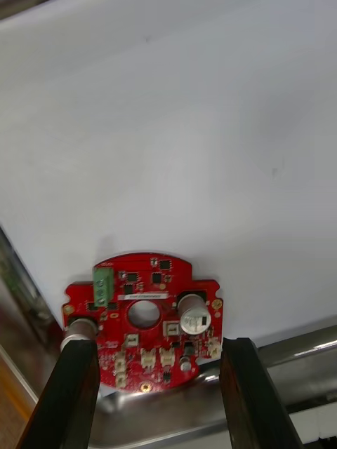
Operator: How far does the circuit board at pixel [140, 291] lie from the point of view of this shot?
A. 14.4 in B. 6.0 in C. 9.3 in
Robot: B. 6.0 in
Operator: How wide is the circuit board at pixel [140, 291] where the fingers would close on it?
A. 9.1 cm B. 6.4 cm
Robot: A. 9.1 cm
